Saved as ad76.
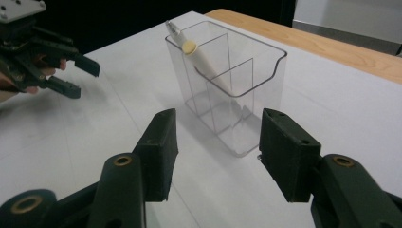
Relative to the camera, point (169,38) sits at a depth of 24 centimeters.
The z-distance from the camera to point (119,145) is 27 centimeters.
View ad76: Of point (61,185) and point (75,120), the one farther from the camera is point (75,120).
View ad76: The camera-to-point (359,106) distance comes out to 25 centimeters.
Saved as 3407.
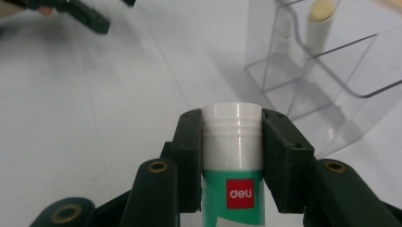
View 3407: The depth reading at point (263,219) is 7 centimeters.
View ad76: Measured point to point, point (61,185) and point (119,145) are 8 centimeters apart.
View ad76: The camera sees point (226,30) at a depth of 23 centimeters.
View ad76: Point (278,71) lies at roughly 17 centimeters from the camera.
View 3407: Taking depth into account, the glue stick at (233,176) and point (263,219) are 2 centimeters apart.
